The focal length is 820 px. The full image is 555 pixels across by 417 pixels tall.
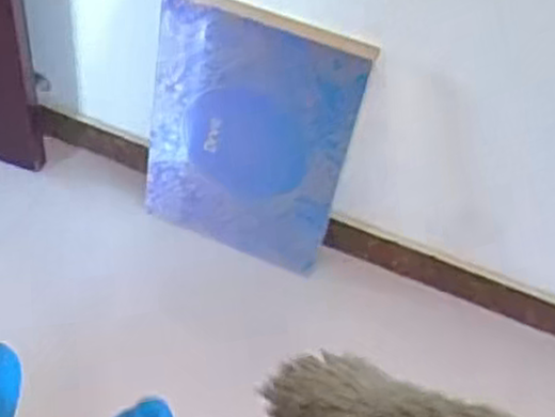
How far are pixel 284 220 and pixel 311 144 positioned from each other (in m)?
0.206

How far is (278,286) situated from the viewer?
1719 millimetres

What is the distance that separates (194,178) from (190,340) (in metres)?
0.371

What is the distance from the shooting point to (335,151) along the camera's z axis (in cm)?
143.1

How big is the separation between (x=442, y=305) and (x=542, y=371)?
0.826ft

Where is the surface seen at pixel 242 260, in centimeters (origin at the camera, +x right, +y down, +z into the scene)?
(-7.3, 10.9, 171.9)

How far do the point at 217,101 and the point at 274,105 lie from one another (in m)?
0.110

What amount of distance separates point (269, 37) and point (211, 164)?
0.330 meters

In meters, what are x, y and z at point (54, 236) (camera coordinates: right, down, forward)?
(-0.471, 0.060, 1.710)

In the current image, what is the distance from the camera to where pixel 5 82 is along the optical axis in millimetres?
1717

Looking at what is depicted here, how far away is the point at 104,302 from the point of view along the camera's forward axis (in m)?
1.744

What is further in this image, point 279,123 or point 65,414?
point 65,414

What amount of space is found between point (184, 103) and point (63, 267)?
0.490 metres

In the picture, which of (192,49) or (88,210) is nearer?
(192,49)

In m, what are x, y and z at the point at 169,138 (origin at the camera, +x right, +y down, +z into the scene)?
(-0.205, -0.132, 1.541)

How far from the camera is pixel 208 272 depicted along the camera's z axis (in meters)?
1.736

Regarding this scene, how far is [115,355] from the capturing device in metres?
1.753

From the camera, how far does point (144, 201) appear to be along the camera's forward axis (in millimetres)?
1698

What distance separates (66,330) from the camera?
1733 millimetres

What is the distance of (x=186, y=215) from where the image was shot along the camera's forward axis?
5.531ft
